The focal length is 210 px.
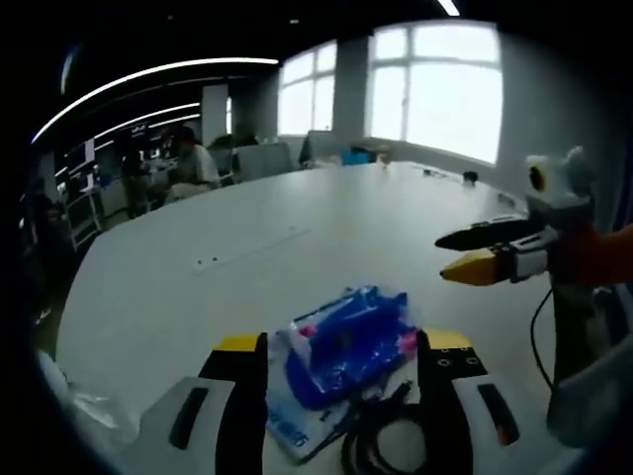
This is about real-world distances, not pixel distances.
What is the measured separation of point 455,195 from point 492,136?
1471 millimetres

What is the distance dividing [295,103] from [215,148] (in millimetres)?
1809

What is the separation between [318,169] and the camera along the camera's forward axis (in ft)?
3.699

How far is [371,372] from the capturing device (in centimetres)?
18.0

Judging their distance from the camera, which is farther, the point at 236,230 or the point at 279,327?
the point at 236,230

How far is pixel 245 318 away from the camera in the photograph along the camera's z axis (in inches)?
10.09

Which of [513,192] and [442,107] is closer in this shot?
[513,192]

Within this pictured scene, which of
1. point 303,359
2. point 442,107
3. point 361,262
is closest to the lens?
point 303,359

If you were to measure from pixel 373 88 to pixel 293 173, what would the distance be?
2.192 m

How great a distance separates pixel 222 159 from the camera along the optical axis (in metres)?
2.203

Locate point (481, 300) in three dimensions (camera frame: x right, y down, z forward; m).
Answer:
(0.250, 0.096, 0.291)

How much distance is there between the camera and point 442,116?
178.3cm

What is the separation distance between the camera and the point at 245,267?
0.353 meters

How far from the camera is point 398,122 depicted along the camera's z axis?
2.197 m

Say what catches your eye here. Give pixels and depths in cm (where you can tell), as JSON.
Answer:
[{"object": "blue packet", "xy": [346, 340], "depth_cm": 20.1}, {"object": "coiled black cable", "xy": [381, 445]}]

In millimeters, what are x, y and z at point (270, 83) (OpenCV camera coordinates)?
(-1462, -3559, 3467)

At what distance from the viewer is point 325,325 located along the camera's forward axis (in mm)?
197

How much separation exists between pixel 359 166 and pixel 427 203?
2.251 feet
